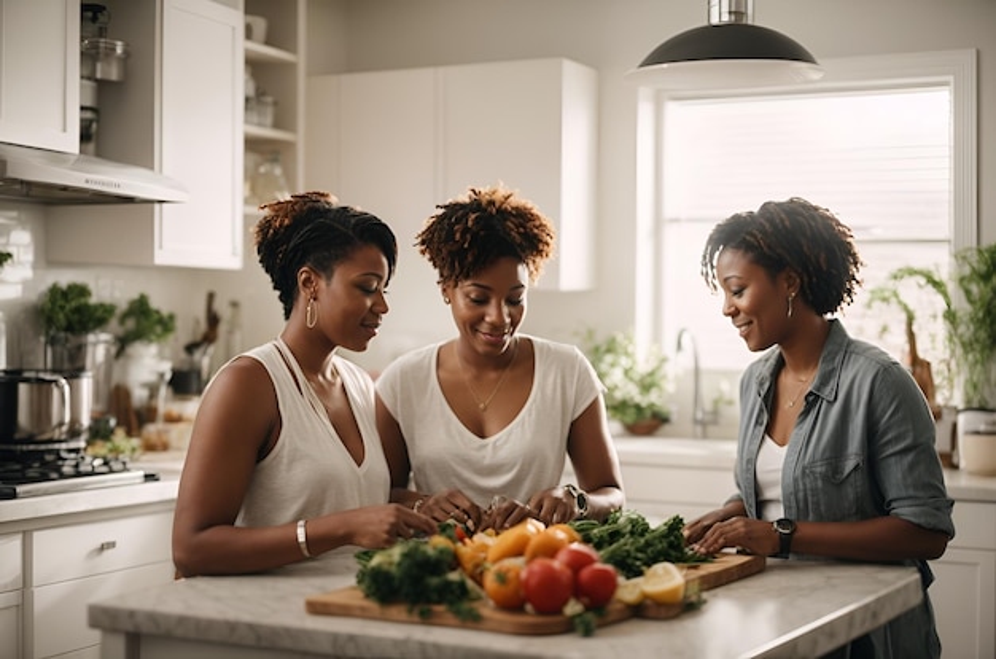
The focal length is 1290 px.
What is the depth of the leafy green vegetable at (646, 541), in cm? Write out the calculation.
Opposite edges: (572, 524), (706, 560)
Real size ≈ 24.1 cm
Apparent size = √((706 - 572)² + (560 - 524)²) = 139 px
Distance from the camera = focal length · real size / apparent size = 1290 · 24.1 / 139 = 223.7 cm
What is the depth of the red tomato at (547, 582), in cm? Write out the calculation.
Opposite edges: (547, 558), (547, 614)
Real size ≈ 8.0 cm
Apparent size = 614 - 558 = 56 px
Distance from the camera = focal length · real size / apparent size = 1290 · 8.0 / 56 = 184.3 cm
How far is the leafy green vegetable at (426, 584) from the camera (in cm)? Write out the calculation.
Opposite edges: (356, 580), (481, 592)
Real size ≈ 18.4 cm
Apparent size = √((481 - 356)² + (592 - 580)²) = 126 px
Distance from the camera = focal length · real size / apparent size = 1290 · 18.4 / 126 = 188.4 cm
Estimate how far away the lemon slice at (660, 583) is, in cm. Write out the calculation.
Opposite edges: (640, 583), (685, 583)
Real size ≈ 6.7 cm
Apparent size = 685 - 640 = 45 px
Distance from the camera = focal length · real size / apparent size = 1290 · 6.7 / 45 = 192.1 cm
